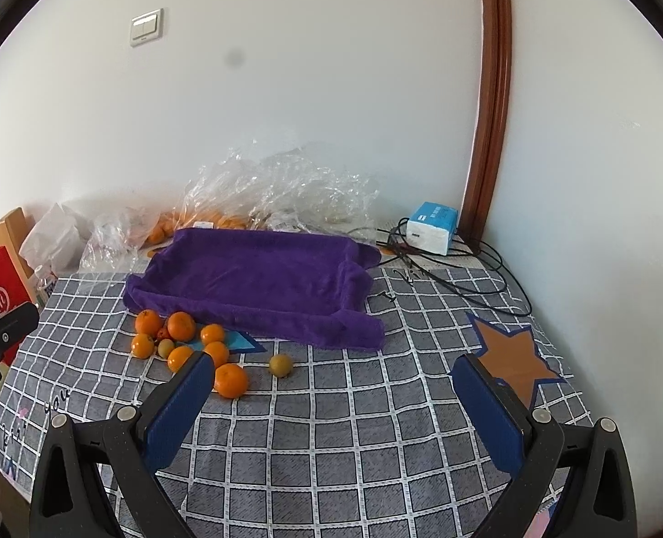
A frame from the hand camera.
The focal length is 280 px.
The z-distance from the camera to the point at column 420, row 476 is 20.2 cm.
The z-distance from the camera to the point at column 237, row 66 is 45.3 cm.
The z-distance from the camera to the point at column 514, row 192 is 50.5 cm.
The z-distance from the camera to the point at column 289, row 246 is 50.7 cm.
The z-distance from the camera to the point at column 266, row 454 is 22.1 cm.
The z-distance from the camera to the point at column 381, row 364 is 31.8 cm.
